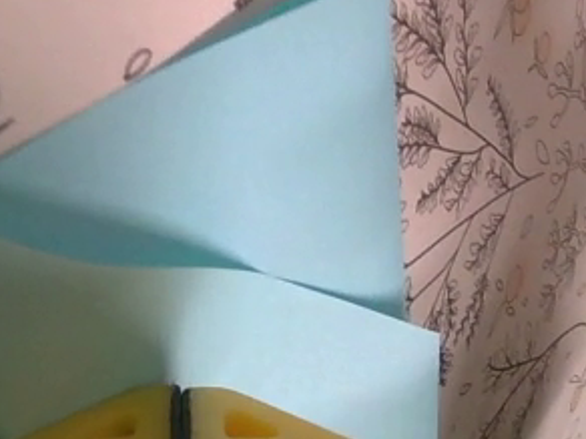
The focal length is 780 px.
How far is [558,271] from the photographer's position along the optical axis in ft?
0.723

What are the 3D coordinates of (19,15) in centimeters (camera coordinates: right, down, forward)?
(-2.5, -1.8, 6.6)

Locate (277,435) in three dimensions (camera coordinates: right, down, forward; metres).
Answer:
(-0.002, 0.021, 0.080)

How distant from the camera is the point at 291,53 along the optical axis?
98 millimetres

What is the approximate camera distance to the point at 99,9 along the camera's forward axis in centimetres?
7.4

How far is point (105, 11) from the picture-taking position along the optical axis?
0.075 m

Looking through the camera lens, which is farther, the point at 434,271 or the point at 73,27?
the point at 434,271

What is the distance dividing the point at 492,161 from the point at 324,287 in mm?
61

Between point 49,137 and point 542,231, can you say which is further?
point 542,231

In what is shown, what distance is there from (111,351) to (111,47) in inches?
1.34

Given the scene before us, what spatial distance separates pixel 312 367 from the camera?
12.5 cm

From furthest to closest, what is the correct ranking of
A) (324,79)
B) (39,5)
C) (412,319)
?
(412,319)
(324,79)
(39,5)

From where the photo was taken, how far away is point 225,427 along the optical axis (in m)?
0.083

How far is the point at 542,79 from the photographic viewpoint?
0.179 m

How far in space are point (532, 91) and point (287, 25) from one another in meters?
0.095

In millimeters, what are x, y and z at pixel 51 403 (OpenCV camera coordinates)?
(-26, 20, 82)

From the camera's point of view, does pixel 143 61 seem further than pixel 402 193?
No

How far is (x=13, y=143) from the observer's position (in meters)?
0.069

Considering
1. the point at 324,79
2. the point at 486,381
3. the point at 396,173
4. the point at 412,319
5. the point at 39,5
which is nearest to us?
the point at 39,5

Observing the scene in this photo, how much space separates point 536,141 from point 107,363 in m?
0.128

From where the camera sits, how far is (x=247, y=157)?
0.319 ft
